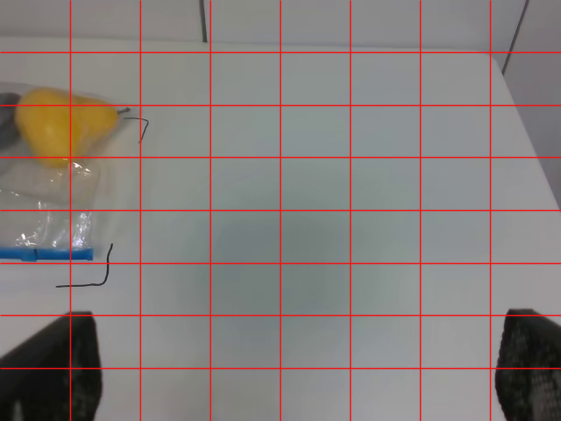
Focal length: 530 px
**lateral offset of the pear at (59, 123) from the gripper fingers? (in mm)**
left 196

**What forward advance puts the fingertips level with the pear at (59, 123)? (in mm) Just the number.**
395

